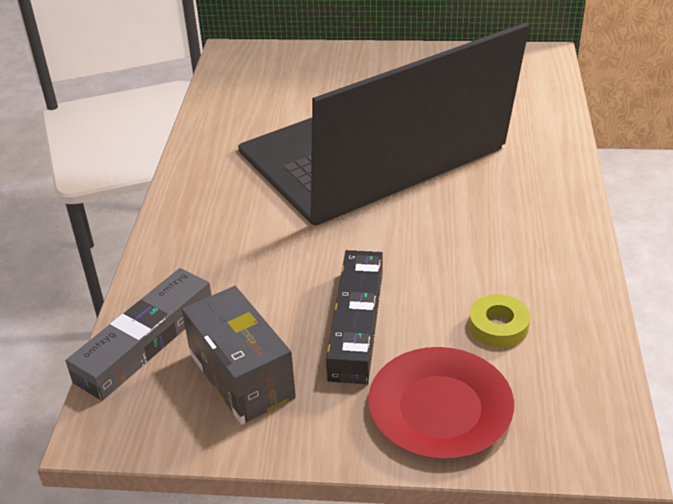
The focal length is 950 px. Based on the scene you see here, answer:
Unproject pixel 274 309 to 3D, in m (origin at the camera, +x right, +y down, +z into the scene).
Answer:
(-0.074, 0.069, 1.134)

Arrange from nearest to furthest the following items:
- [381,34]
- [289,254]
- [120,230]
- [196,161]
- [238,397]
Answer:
[238,397]
[289,254]
[196,161]
[381,34]
[120,230]

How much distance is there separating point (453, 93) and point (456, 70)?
0.04m

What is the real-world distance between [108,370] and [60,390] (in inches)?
53.62

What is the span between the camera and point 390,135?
1214 mm

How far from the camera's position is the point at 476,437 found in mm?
964

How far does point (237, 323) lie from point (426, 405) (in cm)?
21.8

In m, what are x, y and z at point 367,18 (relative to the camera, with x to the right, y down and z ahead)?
(0.052, -0.397, 1.611)

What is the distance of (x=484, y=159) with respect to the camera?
135.5 cm

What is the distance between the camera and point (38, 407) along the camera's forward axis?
89.00 inches

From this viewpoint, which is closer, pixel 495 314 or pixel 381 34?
pixel 495 314

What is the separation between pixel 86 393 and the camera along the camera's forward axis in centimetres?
104.2

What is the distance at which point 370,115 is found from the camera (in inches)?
45.99

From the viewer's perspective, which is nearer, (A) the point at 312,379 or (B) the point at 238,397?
(B) the point at 238,397

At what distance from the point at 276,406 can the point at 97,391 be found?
7.66 inches

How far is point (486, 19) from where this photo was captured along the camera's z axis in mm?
1594

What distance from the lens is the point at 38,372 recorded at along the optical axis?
2.35 metres
